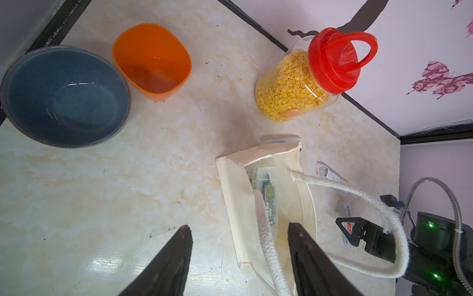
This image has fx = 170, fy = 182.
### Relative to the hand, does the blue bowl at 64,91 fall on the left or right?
left

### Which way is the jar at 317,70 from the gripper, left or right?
right

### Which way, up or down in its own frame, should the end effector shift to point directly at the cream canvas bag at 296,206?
down

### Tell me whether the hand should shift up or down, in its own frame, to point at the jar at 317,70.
up

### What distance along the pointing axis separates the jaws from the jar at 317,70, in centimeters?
24.0 centimeters

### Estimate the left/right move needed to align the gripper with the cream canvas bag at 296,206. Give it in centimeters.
right by 11.7 centimeters

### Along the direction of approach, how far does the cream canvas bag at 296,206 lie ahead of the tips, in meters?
0.178 meters

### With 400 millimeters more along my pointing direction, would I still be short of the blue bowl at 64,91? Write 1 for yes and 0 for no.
0

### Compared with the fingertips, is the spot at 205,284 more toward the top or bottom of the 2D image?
bottom

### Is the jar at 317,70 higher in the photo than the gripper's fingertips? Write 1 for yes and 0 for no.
1

